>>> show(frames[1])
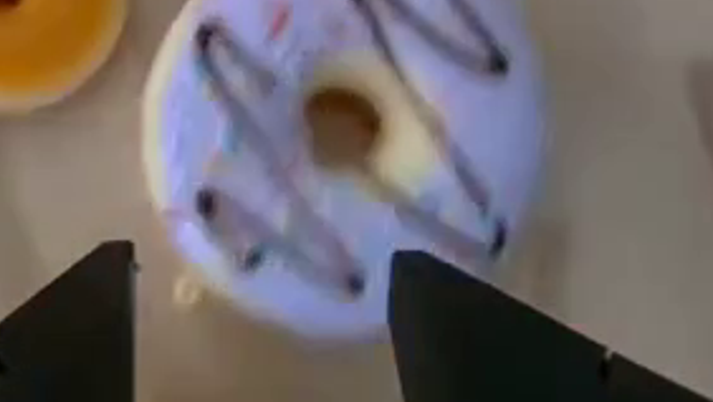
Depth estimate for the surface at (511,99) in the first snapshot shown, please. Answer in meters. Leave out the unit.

0.16

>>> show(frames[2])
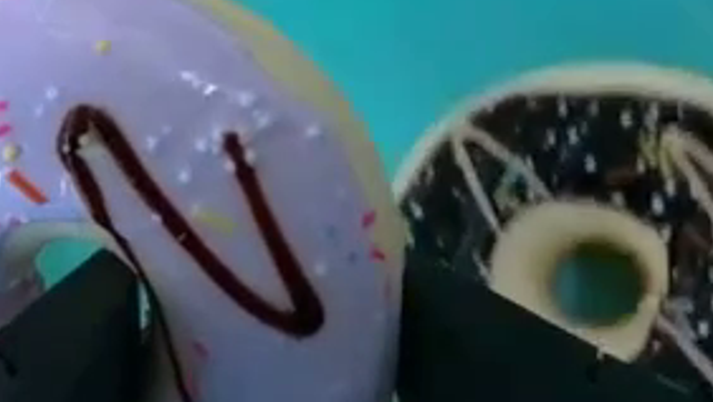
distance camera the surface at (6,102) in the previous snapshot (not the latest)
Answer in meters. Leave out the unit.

0.17

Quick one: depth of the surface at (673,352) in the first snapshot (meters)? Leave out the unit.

0.21

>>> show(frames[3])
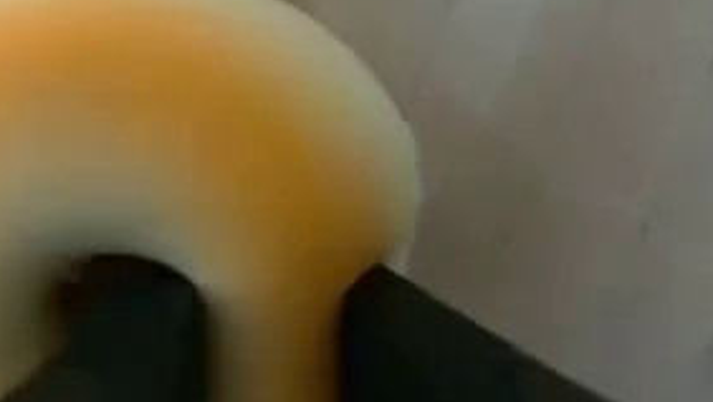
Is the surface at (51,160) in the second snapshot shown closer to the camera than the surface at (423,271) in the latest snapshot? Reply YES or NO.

YES

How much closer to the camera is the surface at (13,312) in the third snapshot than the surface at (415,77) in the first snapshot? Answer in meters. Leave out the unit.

0.06

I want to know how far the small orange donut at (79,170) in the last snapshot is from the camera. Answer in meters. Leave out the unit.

0.09

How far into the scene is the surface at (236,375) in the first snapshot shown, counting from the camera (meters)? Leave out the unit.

0.19

